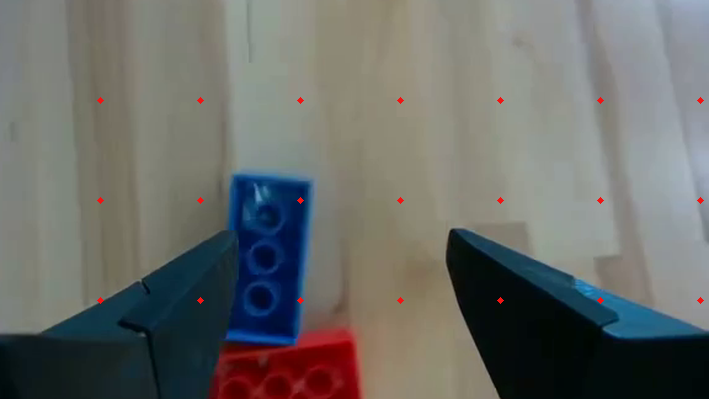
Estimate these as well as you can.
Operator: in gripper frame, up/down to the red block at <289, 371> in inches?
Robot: 2.5 inches down.
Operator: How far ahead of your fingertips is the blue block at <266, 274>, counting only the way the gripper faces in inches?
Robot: Estimated 1.4 inches.
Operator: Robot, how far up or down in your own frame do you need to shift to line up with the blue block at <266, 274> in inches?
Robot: Target offset 1.2 inches down.
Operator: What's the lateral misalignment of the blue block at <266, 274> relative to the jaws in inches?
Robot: Should be 1.2 inches to the left.
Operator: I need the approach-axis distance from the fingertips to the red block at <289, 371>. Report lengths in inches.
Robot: Approximately 0.8 inches.
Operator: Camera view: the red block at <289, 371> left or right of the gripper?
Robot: Left, no doubt.
